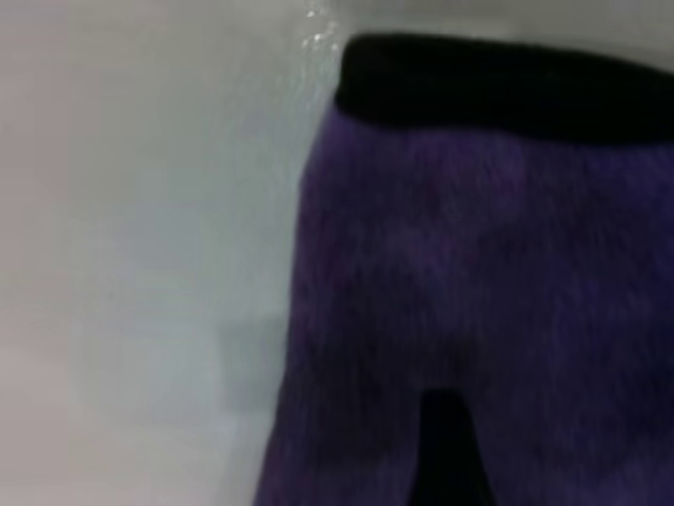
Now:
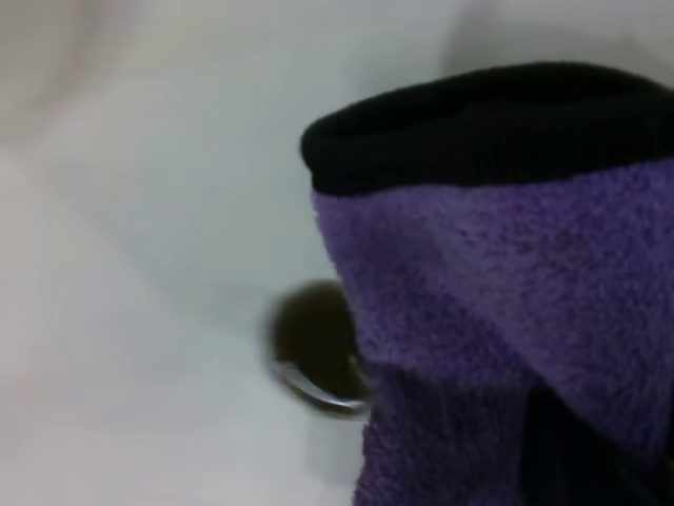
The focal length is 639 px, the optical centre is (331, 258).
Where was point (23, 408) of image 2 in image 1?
out of view
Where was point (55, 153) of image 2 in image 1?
out of view
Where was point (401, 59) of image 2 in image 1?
out of view
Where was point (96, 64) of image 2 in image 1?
out of view
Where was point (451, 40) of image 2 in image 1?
out of view
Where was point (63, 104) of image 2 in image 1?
out of view
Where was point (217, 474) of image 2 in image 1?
out of view
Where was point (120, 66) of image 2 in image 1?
out of view
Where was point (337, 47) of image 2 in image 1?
out of view
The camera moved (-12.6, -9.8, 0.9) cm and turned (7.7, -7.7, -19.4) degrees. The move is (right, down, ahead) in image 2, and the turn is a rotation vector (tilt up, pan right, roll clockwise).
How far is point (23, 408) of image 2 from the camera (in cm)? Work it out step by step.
In image 1: out of view, so can't triangulate
Depth: about 15.9 cm
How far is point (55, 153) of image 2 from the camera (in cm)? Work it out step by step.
In image 1: out of view, so can't triangulate
Depth: about 14.4 cm
